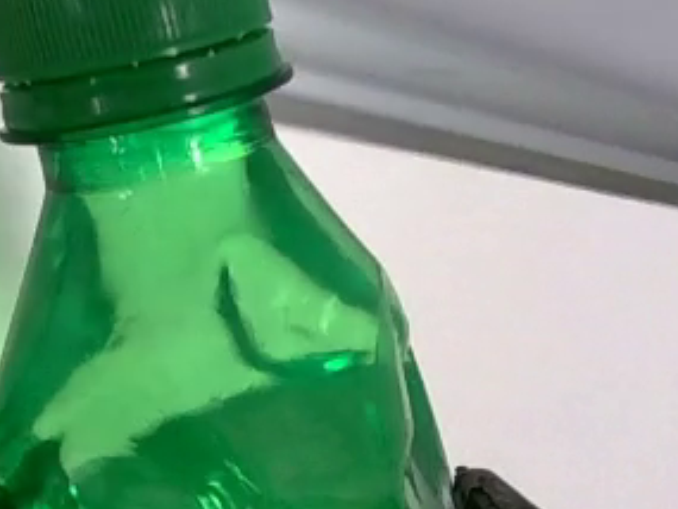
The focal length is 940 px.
the surface at column 462, row 208 distance from viewpoint: 0.33 m
measured distance the surface at column 113, row 386 to the surface at column 462, row 208: 0.25 m
sensor-to-surface at column 289, row 329 distance: 0.10 m
further back: the surface at column 22, row 170 or the surface at column 229, row 229: the surface at column 22, row 170
